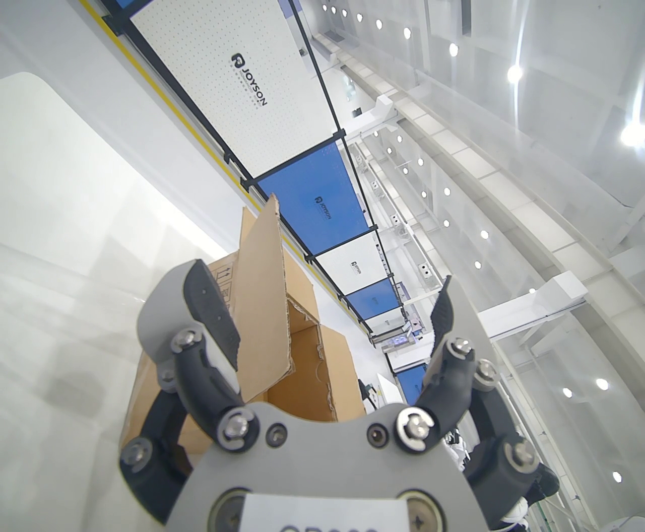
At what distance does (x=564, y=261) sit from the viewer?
19.732 ft

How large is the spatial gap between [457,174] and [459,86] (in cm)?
289.9

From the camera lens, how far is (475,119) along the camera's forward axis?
781.3 centimetres

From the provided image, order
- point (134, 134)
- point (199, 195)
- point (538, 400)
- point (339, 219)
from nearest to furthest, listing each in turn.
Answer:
point (134, 134)
point (199, 195)
point (339, 219)
point (538, 400)

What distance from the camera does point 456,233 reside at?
9.449 metres

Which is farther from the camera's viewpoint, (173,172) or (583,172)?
(583,172)

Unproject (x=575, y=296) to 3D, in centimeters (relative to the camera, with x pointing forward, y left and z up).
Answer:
(551.7, -604.0, -74.8)

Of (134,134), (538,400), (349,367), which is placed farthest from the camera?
(538,400)

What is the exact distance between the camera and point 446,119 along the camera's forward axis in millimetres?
8894

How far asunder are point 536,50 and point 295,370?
8.930 m

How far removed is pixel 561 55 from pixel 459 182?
445.1cm

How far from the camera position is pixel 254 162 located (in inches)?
93.23

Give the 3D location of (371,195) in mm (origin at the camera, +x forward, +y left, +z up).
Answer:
(9919, -1774, 2929)

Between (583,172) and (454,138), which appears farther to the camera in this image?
(454,138)

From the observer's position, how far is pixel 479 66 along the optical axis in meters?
6.814

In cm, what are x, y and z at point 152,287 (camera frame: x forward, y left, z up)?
(38.3, 28.7, -3.5)

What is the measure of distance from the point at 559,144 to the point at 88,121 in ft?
29.417

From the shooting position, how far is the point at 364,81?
9.862 meters

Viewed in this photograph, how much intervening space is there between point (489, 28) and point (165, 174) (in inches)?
365.27

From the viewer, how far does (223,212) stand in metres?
1.934

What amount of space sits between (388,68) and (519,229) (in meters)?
8.263

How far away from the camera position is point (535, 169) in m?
6.703

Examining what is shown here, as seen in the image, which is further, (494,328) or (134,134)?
(494,328)
